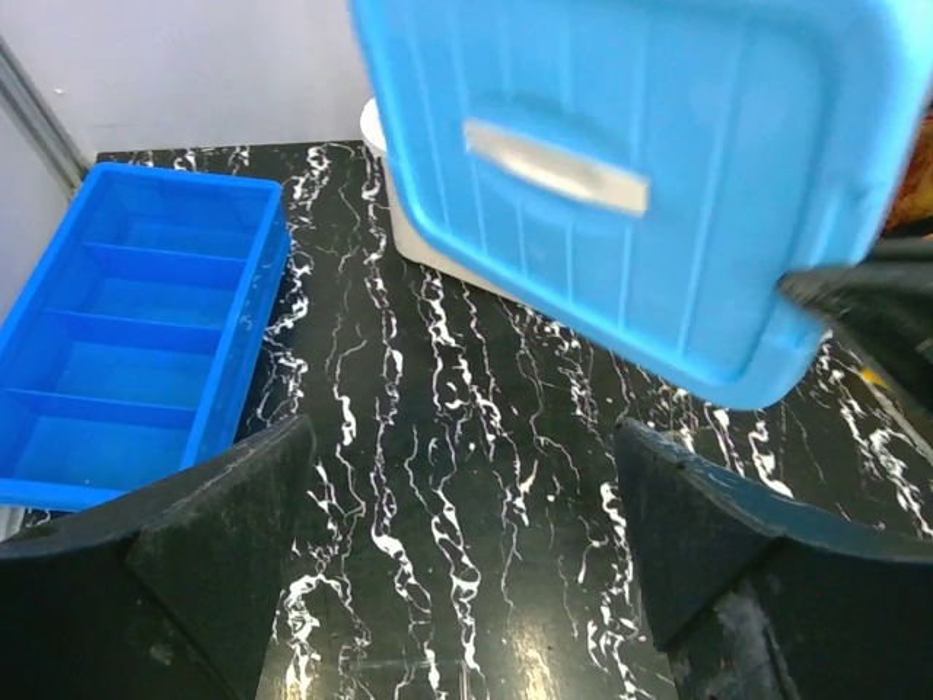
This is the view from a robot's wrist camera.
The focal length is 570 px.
Does aligning the hand with the blue lid seen at (630, 161) involve moving right?
Yep.

With 8 centimeters more along my pointing direction, would I still be short of the blue lid seen at (630, 161)?
Yep.

